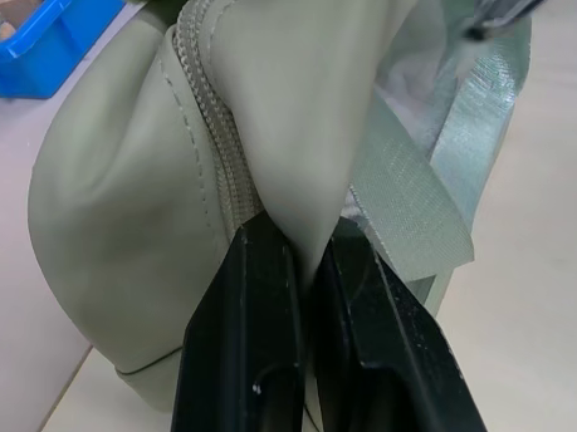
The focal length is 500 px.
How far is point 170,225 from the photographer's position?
0.314 ft

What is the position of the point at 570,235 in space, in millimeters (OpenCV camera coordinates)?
(125, 9, 229)

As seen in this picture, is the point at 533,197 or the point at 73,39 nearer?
the point at 533,197

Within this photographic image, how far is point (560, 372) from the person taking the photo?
19.7cm

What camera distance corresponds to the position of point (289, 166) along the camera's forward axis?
0.076m

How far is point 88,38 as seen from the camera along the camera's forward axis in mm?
403

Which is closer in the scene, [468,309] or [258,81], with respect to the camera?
[258,81]

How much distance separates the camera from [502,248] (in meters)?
0.231

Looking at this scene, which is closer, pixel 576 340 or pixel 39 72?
pixel 576 340

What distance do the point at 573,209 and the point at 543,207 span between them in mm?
12

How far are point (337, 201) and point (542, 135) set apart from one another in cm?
22.5

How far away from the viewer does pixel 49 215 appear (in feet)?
0.298

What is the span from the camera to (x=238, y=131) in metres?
0.083

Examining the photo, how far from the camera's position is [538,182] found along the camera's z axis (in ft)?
0.810

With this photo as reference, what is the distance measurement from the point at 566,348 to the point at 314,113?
17.5cm

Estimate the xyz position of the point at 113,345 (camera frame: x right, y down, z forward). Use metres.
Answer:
(-0.042, 0.031, 0.117)

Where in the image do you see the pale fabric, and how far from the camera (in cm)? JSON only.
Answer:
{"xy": [140, 212], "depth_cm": 9.2}

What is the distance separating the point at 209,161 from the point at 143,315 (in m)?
0.044
